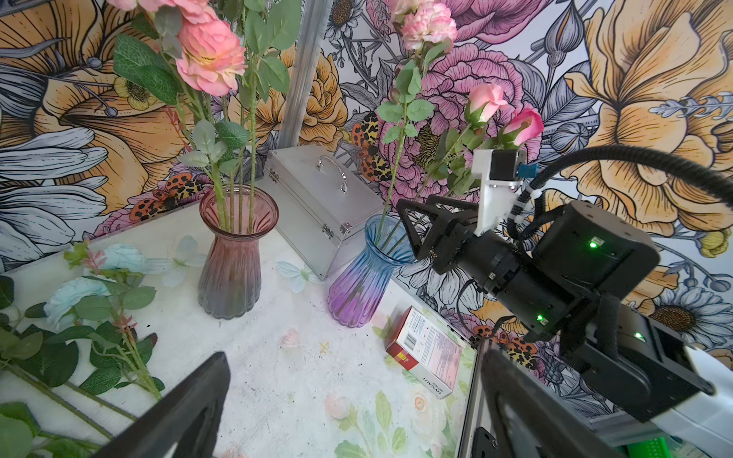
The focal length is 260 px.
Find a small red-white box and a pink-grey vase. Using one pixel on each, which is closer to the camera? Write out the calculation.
Small red-white box: at (421, 347), depth ≈ 52.2 cm
Pink-grey vase: at (230, 280), depth ≈ 39.8 cm
Depths: 39.8 < 52.2
Answer: pink-grey vase
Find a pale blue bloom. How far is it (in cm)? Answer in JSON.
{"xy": [123, 256], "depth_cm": 40.7}
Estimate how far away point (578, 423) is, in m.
0.064
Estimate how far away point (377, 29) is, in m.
0.536
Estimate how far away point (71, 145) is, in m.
0.375
